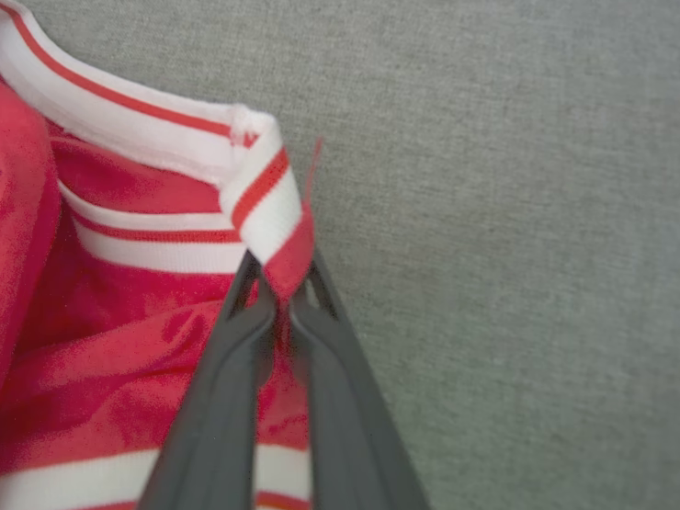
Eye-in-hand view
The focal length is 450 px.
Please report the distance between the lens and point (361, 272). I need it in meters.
0.139 meters.

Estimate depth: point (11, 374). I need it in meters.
0.109 meters.

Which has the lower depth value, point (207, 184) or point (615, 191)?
Point (207, 184).

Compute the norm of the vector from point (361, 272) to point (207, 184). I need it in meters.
0.053 meters.

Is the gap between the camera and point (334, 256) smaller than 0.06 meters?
No.

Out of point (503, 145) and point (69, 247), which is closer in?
Point (69, 247).

